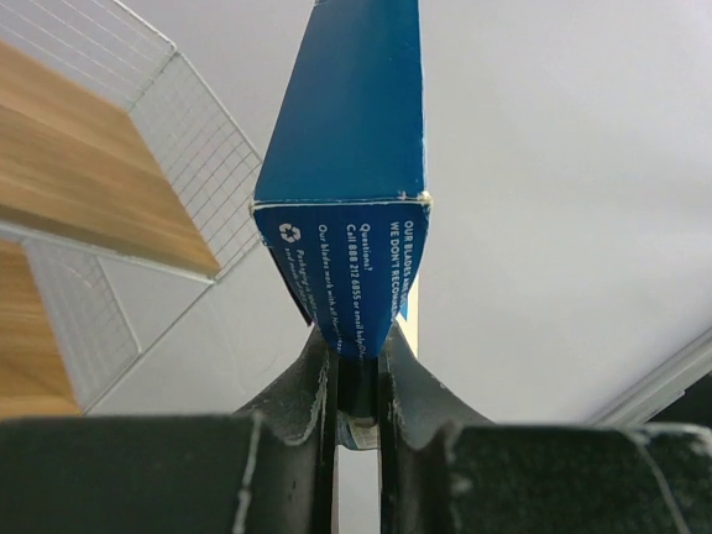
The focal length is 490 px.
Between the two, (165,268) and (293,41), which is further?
(293,41)

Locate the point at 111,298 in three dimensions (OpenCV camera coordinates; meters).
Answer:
(-0.192, 0.025, 0.383)

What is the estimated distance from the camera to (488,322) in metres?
0.64

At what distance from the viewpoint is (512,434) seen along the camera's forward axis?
1.31 inches

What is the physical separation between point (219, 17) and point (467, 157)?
0.31m

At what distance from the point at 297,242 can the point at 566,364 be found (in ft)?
2.20

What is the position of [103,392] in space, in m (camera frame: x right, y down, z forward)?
(-0.190, 0.094, 0.365)

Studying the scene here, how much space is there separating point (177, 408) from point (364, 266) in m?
0.66

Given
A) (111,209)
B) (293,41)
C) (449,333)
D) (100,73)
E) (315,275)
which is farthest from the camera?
(449,333)

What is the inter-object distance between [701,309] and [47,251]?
0.78 m

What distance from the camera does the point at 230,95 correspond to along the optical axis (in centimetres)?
53.6

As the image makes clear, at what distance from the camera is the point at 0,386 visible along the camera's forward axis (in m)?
0.33

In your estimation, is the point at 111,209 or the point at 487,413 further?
the point at 487,413

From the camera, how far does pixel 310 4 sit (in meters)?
0.51

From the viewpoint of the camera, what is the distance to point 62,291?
408 millimetres

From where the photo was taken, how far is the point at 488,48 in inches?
20.88

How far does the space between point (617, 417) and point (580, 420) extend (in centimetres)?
5.1

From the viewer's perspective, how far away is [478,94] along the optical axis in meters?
0.55

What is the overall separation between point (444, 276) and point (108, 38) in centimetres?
43.3

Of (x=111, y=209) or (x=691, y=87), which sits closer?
(x=111, y=209)

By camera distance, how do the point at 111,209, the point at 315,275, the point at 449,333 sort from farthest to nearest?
the point at 449,333
the point at 111,209
the point at 315,275

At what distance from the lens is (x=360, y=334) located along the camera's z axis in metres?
0.11

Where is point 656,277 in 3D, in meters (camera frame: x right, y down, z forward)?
(0.401, 0.014, 0.630)
